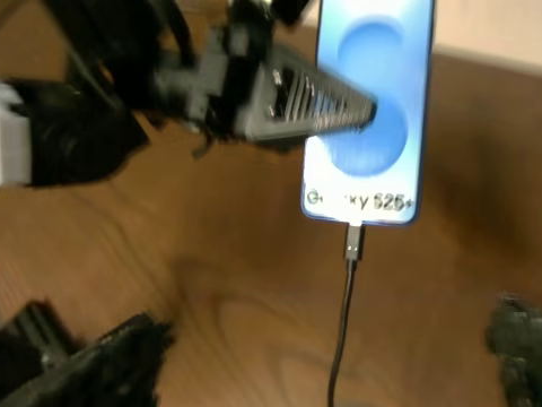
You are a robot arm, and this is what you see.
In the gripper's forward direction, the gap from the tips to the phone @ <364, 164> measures 142mm.
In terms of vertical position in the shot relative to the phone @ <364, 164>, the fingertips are further down.
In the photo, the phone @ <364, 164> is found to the right of the gripper.
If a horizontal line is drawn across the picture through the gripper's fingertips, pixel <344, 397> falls below it.
